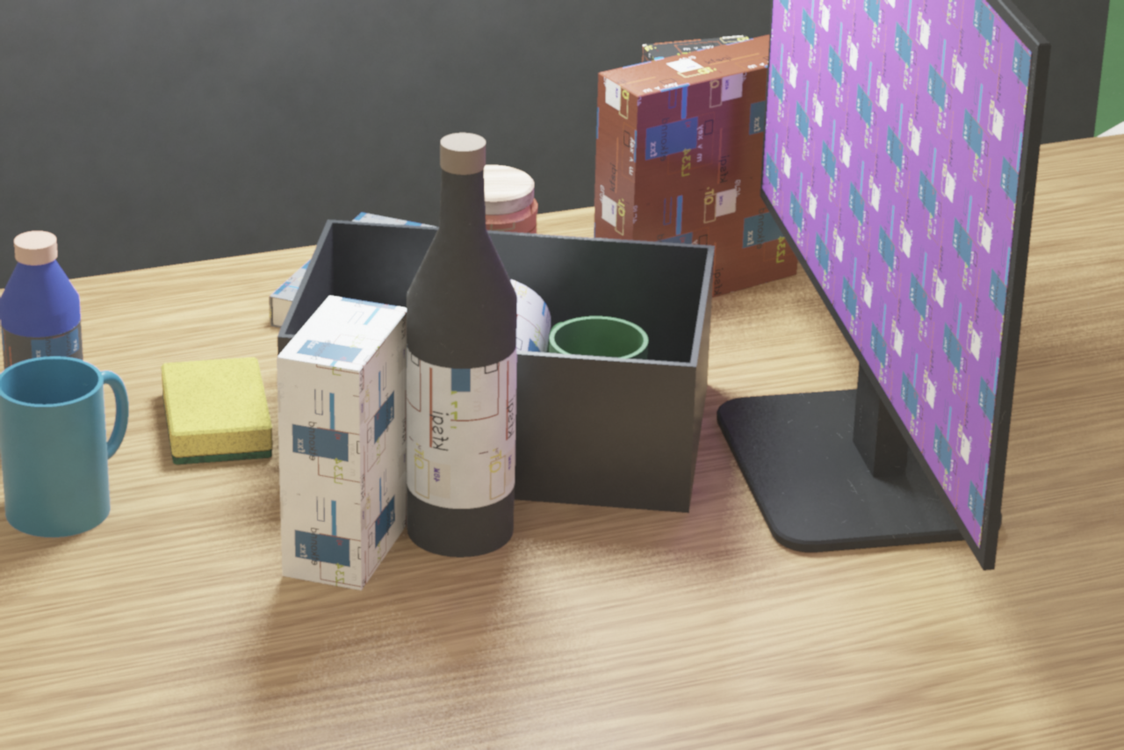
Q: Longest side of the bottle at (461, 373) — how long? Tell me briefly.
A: Based on the photo, the length of the bottle at (461, 373) is estimated at 0.31 metres.
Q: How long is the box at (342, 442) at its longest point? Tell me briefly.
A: The span of the box at (342, 442) along its longest direction is 0.20 metres.
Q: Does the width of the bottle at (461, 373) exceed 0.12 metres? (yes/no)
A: No.
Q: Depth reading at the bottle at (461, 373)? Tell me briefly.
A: The camera sees the bottle at (461, 373) at a depth of 1.99 metres.
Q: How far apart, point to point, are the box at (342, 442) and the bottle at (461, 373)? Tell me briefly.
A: The Euclidean distance from the box at (342, 442) to the bottle at (461, 373) measures 0.09 metres.
